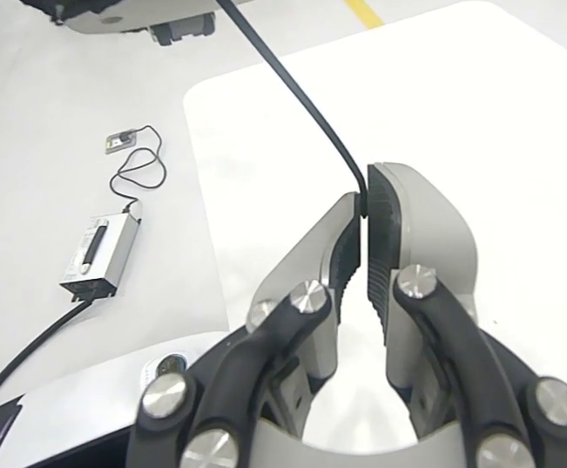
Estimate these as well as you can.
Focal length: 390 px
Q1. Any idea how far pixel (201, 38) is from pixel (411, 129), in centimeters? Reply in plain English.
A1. The distance of pixel (201, 38) from pixel (411, 129) is about 207.0 cm.

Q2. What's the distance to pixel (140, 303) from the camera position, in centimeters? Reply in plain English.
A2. The distance between the lens and pixel (140, 303) is 129.7 cm.

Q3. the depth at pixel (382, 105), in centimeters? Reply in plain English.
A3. Pixel (382, 105) is at a depth of 53.5 cm.

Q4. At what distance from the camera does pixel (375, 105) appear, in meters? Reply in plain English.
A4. The depth of pixel (375, 105) is 0.539 m.

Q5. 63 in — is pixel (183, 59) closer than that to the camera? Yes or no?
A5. No

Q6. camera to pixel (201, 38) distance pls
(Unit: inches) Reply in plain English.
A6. Seen from the camera, pixel (201, 38) lies at a depth of 87.2 in.

